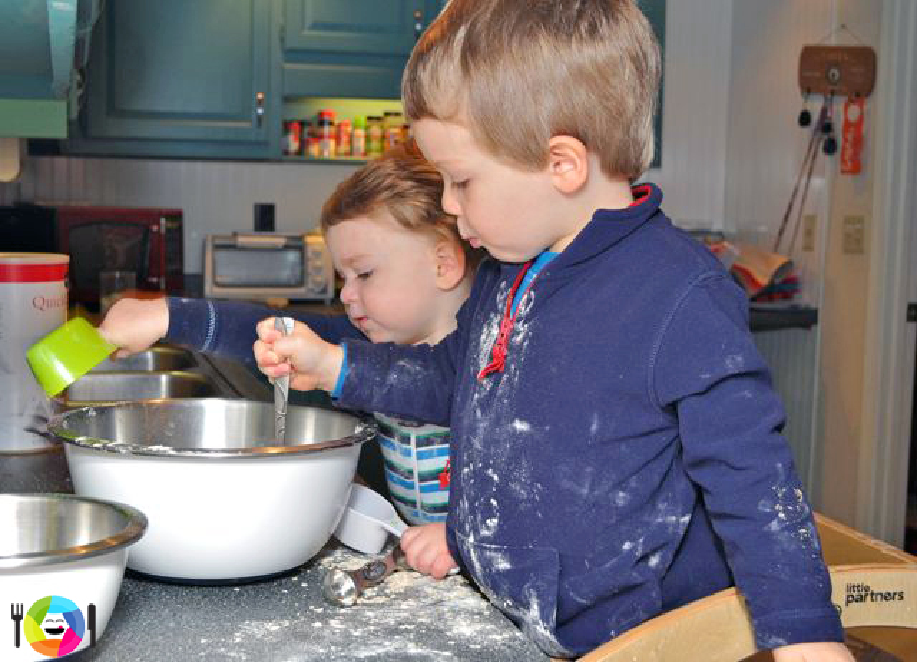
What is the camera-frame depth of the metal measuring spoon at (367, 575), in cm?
88.1
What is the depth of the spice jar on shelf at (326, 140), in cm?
414.1
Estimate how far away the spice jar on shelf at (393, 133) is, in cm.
416.0
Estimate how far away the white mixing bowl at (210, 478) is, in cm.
86.1
